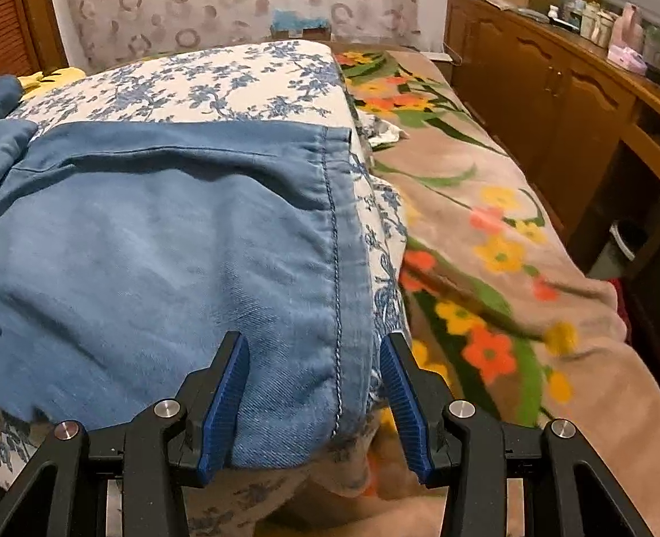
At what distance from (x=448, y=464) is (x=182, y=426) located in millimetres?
60

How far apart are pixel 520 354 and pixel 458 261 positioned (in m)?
0.143

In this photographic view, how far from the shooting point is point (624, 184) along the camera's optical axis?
2.707ft

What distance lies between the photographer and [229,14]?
1593 millimetres

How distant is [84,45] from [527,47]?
2390mm

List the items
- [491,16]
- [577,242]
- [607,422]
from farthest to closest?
[491,16], [577,242], [607,422]

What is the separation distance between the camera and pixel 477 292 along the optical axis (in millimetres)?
403

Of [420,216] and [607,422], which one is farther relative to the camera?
[420,216]

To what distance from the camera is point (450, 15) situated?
1566 mm

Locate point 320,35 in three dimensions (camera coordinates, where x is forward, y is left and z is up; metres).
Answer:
(1.576, 0.037, 1.173)

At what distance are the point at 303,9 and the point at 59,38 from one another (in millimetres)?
1491

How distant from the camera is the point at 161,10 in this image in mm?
1503

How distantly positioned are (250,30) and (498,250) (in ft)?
6.226

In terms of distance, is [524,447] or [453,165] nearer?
[524,447]

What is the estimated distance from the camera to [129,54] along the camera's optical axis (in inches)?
65.47

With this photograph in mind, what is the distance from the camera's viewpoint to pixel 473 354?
0.366 meters

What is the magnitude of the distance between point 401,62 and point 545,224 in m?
0.952

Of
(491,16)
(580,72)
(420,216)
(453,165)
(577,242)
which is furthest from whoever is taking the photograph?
(491,16)

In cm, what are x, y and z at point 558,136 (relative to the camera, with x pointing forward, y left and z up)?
(101.7, -79.2, 44.0)

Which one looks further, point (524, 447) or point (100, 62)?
point (100, 62)

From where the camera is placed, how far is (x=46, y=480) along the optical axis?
0.051 metres

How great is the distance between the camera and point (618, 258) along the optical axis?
2.974 feet

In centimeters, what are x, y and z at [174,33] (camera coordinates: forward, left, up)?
(162.6, 88.4, 133.4)
